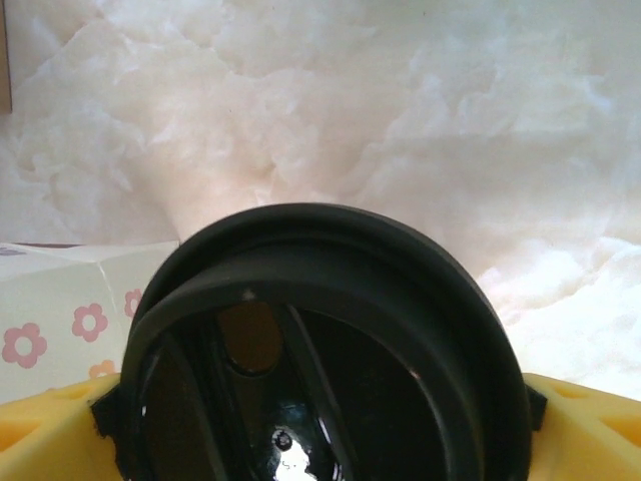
Who's farther from the camera here, the spot at pixel (133, 108) or the spot at pixel (569, 132)? spot at pixel (133, 108)
Taking 6.6 centimeters as the threshold, is the spot at pixel (552, 110) beyond it from the camera? Return a boolean. true
Which is farther away in this picture, the spot at pixel (132, 86) or the spot at pixel (374, 129)? spot at pixel (132, 86)
Quick one: the spot at pixel (584, 318) or the spot at pixel (535, 444), which is farther out from the camera? spot at pixel (584, 318)
Find the distance between the spot at pixel (374, 129) and the spot at pixel (535, 444). I need it in cm. Number only. 13.8
